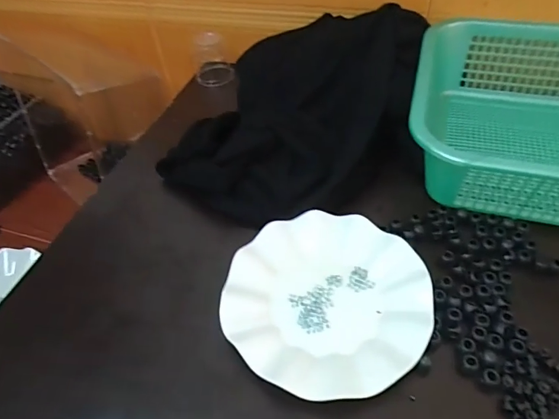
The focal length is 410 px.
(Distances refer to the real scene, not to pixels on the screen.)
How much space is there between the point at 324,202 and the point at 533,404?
251 millimetres

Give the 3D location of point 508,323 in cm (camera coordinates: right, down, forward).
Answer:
(20.0, 10.0, 35.4)

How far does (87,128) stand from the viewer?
2.925 ft

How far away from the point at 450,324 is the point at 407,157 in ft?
0.638

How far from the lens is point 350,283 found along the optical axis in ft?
1.304

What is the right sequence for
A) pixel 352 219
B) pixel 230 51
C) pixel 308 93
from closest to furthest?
pixel 352 219
pixel 308 93
pixel 230 51

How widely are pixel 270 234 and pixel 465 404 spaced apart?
0.228 meters

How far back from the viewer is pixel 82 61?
783 mm

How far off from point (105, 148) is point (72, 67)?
0.571ft

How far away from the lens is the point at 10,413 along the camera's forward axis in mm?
330

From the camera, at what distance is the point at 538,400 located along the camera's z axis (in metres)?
0.314

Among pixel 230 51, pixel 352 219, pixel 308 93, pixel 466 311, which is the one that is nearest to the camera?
pixel 466 311

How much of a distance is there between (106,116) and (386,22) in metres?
0.651

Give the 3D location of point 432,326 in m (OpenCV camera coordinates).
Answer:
(0.130, 0.100, 0.344)

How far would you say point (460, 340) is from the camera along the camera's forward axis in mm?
350

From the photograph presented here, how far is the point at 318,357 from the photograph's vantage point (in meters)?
0.351

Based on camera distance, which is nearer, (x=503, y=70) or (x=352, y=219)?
(x=352, y=219)

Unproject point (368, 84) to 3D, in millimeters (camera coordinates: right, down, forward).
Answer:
(104, -147, 474)

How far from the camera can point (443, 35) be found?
52.8 centimetres

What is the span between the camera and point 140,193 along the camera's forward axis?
0.504 meters

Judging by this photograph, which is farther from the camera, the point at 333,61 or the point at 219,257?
the point at 333,61

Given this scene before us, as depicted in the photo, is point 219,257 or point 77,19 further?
point 77,19

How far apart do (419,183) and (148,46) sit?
0.556m
